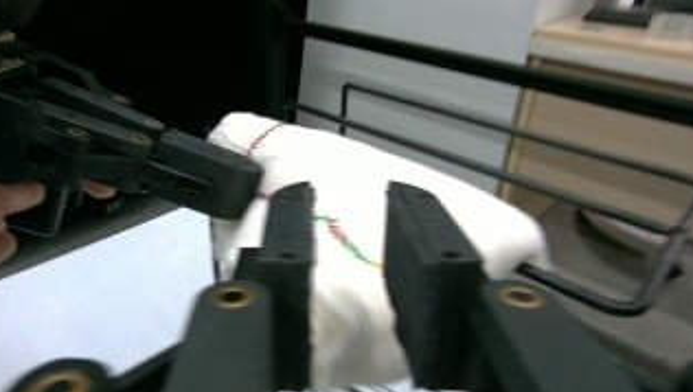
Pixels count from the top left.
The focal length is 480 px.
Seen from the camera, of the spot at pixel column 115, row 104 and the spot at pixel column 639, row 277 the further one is the spot at pixel column 639, row 277.
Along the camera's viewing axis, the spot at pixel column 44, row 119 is 15 cm out.
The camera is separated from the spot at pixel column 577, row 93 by 94 cm.
